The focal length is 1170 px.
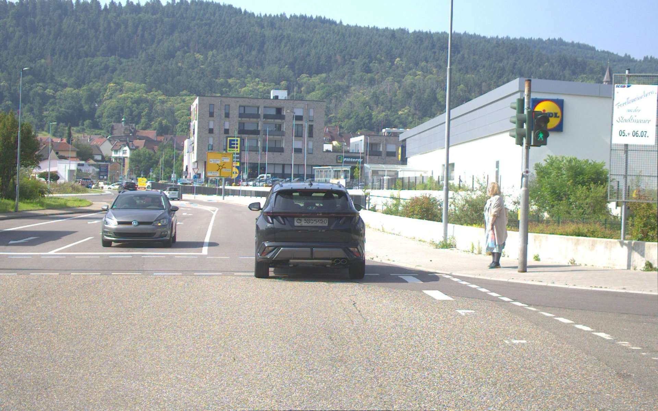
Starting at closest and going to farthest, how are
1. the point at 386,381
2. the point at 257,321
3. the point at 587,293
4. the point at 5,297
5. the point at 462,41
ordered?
the point at 386,381, the point at 257,321, the point at 5,297, the point at 587,293, the point at 462,41

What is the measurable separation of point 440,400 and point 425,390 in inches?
18.2

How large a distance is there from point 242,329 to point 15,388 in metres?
4.22

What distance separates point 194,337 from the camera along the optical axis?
39.5ft

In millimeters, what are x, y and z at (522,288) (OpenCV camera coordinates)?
(3120, 1372, 18684)

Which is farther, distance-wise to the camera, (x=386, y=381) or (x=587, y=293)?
(x=587, y=293)

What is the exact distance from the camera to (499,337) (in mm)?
12302

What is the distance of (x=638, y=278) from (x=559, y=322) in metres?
6.64

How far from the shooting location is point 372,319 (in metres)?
13.9

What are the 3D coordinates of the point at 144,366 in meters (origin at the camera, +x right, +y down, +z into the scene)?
(-1.56, 1.41, 10.10)

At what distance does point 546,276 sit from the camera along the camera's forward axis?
20.6m

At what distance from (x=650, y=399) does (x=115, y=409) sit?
3.98 metres

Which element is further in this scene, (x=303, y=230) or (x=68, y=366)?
(x=303, y=230)

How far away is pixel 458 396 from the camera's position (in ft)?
29.3

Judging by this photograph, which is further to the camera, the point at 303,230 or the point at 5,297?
the point at 303,230

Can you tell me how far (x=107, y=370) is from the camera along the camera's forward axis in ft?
32.3

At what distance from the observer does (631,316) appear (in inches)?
573

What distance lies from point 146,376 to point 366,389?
1870 millimetres

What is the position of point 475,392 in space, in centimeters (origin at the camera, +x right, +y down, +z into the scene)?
(115, 147, 910)

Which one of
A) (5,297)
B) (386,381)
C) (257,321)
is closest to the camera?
(386,381)

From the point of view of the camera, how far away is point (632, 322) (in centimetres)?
1388

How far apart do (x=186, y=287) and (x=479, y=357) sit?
7867 millimetres

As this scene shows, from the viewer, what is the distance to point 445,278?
2052 cm
